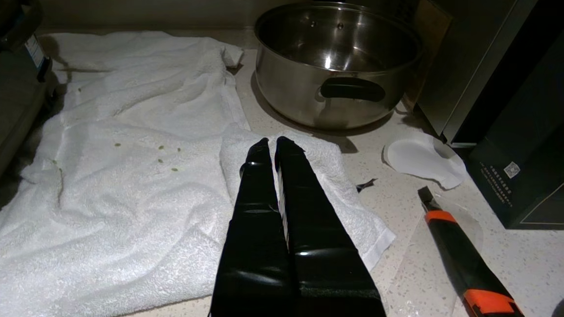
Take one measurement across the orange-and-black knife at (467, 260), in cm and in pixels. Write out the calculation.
Real span: about 3.7 cm
Edge pixels: (447, 273), (479, 253)
Span in the image = sqrt((479 - 447)^2 + (273 - 253)^2) = 38 px
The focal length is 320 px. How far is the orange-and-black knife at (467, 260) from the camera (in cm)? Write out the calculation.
Distance = focal length * real span / span in the image = 320 * 3.7 / 38 = 31.2 cm
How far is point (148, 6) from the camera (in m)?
0.626
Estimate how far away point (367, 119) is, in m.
0.444
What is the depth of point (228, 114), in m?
0.499
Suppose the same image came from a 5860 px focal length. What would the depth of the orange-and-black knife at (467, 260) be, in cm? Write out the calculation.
Distance = focal length * real span / span in the image = 5860 * 3.7 / 38 = 570.6 cm
